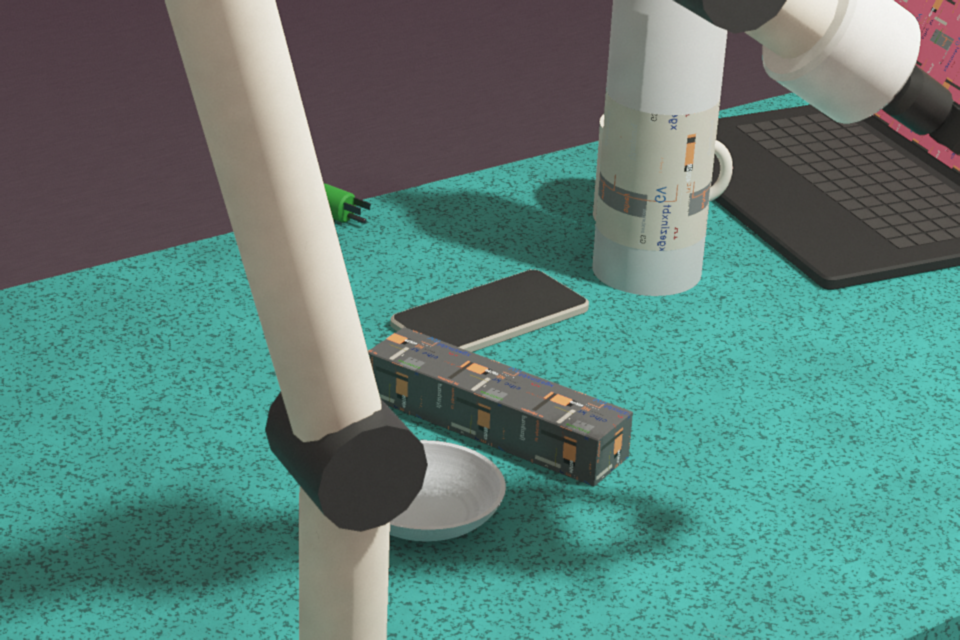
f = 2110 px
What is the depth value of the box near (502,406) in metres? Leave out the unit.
1.44
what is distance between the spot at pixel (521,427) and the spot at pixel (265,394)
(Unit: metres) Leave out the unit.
0.20
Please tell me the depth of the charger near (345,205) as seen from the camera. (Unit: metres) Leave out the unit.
1.74
